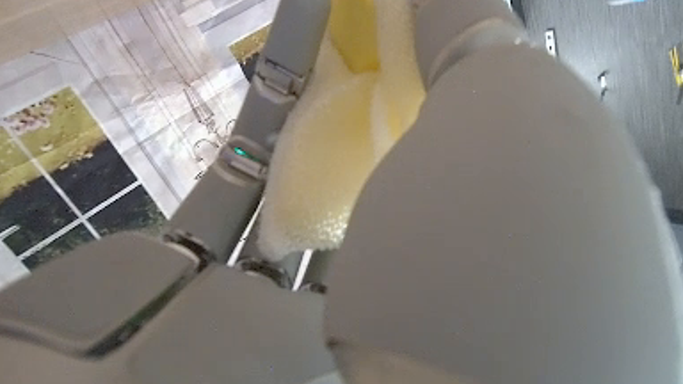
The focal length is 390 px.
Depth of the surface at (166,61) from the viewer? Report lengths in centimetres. 52.9 centimetres
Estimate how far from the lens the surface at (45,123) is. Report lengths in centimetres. 47.3 centimetres
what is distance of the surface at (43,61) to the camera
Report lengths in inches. 18.4 inches
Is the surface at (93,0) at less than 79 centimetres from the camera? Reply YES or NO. YES
